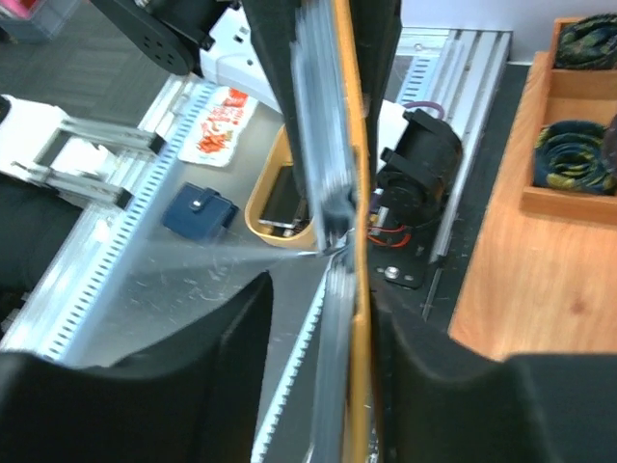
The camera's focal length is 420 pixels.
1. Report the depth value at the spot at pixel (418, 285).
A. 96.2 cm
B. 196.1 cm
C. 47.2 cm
C. 47.2 cm
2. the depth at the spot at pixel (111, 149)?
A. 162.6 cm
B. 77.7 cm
B. 77.7 cm
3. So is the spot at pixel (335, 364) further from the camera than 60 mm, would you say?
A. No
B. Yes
B. Yes
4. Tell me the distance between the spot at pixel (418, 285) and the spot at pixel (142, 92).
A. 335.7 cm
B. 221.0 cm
B. 221.0 cm
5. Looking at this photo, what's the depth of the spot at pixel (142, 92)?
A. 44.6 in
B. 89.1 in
B. 89.1 in
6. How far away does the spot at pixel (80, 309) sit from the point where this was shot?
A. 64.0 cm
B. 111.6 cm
A. 64.0 cm
